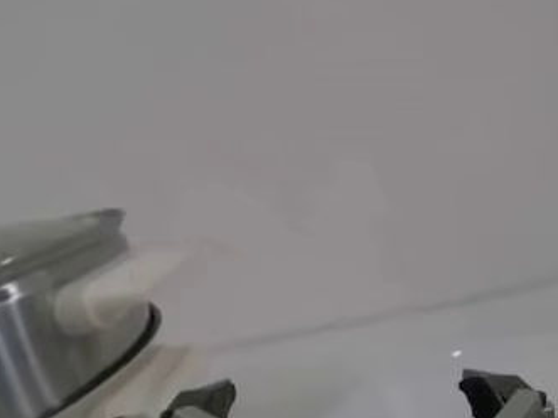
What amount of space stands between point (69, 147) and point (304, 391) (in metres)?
0.40

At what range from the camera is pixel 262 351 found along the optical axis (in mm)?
644

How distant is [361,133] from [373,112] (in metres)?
0.03

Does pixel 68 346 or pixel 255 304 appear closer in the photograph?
pixel 68 346

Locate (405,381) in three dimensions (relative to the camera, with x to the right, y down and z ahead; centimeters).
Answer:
(11.4, 15.5, 48.2)

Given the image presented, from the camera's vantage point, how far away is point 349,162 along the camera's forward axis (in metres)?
0.63

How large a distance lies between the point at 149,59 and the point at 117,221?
1.050 ft

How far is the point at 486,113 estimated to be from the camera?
0.58 meters

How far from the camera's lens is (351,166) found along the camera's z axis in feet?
2.07

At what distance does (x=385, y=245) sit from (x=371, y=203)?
5.2 cm

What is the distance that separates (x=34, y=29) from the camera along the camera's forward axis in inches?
25.80

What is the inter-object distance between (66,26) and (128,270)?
44.3 centimetres

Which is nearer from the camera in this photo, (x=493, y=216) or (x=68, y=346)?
(x=68, y=346)

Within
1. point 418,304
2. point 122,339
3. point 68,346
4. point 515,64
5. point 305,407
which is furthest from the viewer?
point 418,304

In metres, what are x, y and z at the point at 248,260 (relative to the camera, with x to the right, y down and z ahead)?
(-0.035, 0.062, 0.669)

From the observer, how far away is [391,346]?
22.36 inches

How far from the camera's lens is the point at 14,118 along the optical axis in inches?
26.70

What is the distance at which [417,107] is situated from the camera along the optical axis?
60.0cm

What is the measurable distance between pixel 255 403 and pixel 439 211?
291 mm

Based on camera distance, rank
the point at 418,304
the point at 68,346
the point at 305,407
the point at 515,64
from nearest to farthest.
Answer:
the point at 68,346 < the point at 305,407 < the point at 515,64 < the point at 418,304

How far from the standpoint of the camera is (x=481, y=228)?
2.013 ft

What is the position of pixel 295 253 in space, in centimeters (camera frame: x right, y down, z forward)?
(2.1, 5.4, 65.7)

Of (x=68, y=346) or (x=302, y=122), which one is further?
(x=302, y=122)
